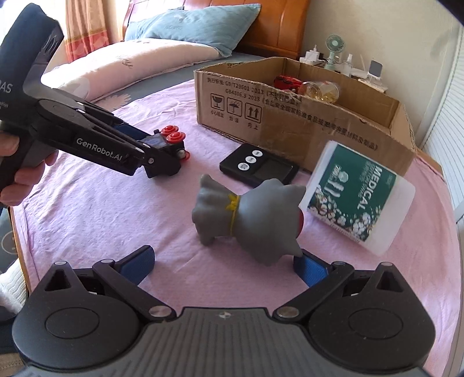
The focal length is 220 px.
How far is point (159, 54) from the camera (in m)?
0.660
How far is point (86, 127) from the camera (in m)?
0.104
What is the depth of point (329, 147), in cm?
15.2
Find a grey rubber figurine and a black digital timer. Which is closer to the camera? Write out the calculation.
Grey rubber figurine: pixel (264, 217), depth ≈ 11.8 cm
Black digital timer: pixel (252, 165), depth ≈ 21.2 cm
Depths: 11.8 < 21.2
Answer: grey rubber figurine
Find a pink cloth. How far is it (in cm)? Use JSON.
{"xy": [87, 212], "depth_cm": 17.6}
